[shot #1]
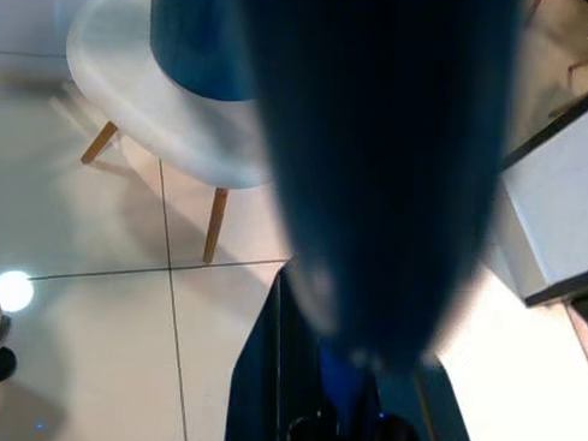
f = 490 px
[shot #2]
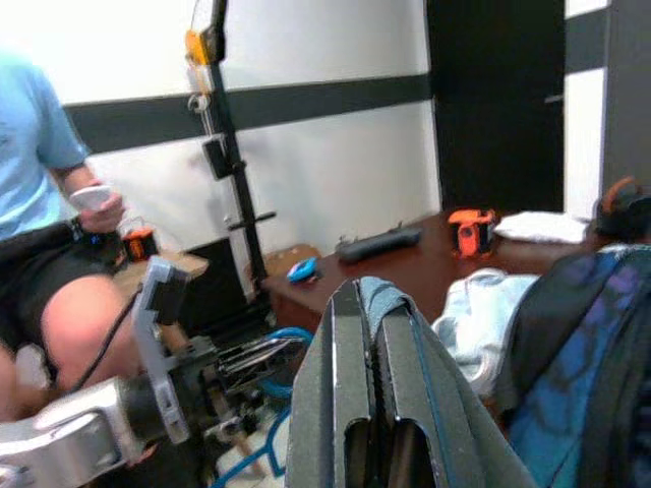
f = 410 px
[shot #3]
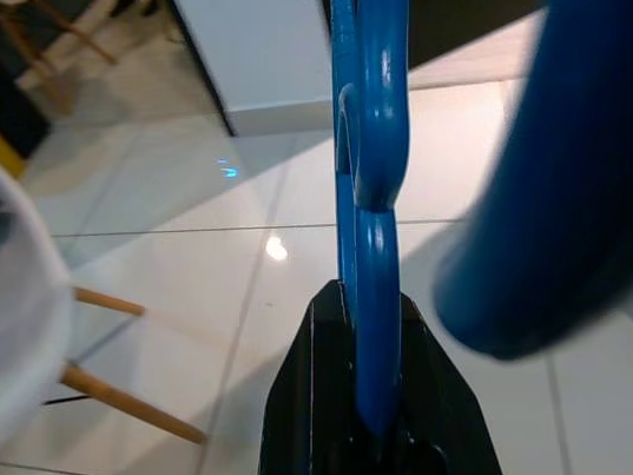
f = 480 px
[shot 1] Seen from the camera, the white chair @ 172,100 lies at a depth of 0.762 m.
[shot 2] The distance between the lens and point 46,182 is 1.029 m.
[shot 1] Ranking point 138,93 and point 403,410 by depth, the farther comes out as point 138,93.
